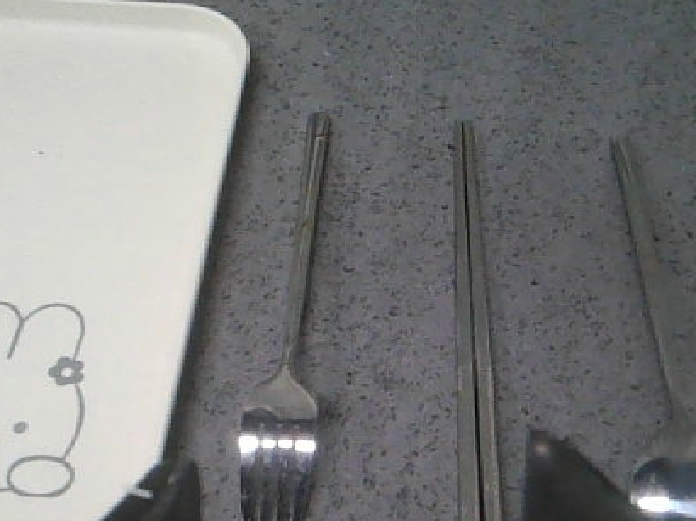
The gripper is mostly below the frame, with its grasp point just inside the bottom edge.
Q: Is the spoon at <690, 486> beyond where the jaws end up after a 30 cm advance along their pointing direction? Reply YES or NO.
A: NO
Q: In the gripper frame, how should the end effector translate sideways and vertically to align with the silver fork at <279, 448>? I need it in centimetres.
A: Go 2.7 cm left and 7.3 cm down.
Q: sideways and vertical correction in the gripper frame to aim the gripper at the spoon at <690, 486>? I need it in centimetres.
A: The gripper should go 10.4 cm right and 8.2 cm down.
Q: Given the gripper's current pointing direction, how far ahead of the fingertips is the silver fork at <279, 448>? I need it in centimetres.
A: About 13.8 cm along the axis.
